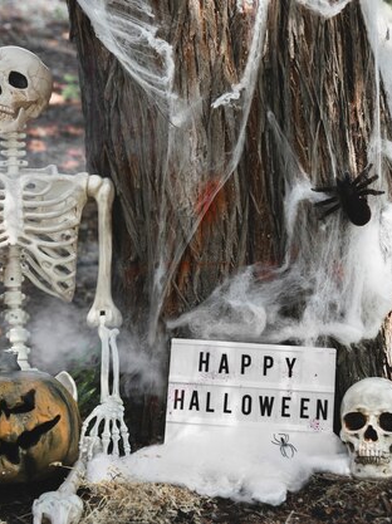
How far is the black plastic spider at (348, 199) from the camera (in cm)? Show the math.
Edges: (319, 216), (384, 193)
Physical size ≈ 26.2 cm
Size in pixels = √((384 − 319)² + (216 − 193)²) = 69 px
Focal length ≈ 870 px
Distance = focal length × physical size / size in pixels = 870 × 26.2 / 69 = 330.3 cm
